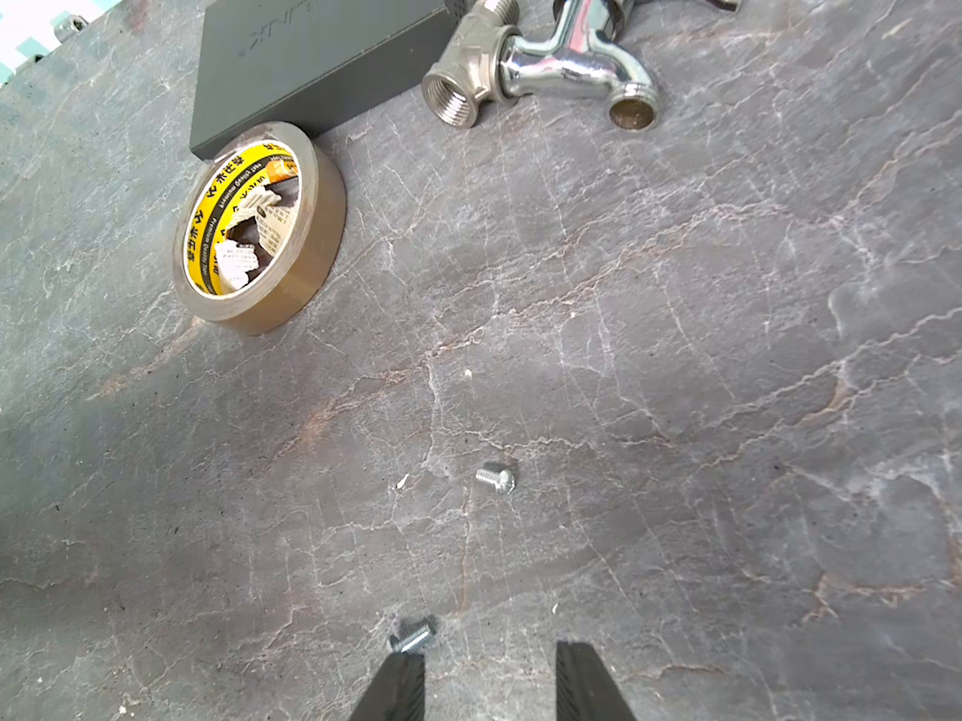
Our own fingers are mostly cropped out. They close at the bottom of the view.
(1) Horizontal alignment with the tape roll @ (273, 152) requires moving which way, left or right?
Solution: left
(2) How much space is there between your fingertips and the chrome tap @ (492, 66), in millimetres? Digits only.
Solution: 208
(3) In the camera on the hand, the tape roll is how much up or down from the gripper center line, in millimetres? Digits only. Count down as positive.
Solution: -89
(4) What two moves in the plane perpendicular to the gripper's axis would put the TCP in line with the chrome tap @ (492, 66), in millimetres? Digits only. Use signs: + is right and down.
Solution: (-1, -118)
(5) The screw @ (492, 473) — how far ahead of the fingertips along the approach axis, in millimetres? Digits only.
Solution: 82
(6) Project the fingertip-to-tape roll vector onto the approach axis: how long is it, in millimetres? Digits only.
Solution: 222
